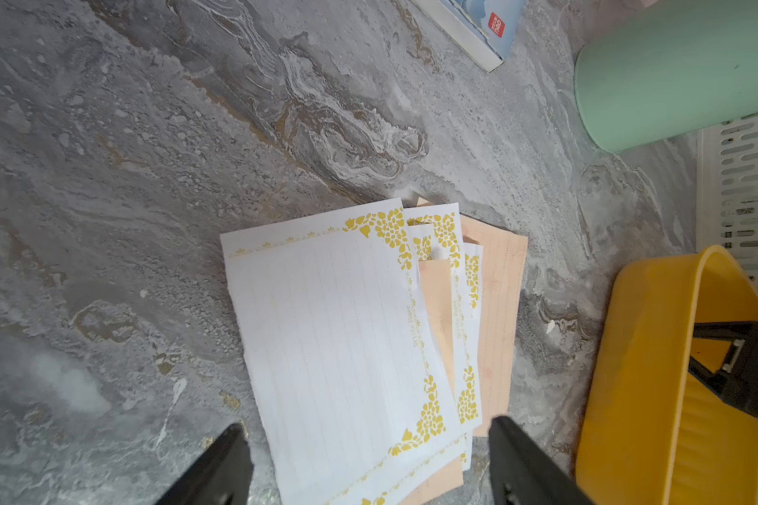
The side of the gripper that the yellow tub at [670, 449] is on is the right.
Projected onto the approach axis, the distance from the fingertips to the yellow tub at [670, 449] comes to 6.7 centimeters.
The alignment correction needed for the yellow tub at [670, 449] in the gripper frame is 19.5 centimeters to the right and 11.2 centimeters down.
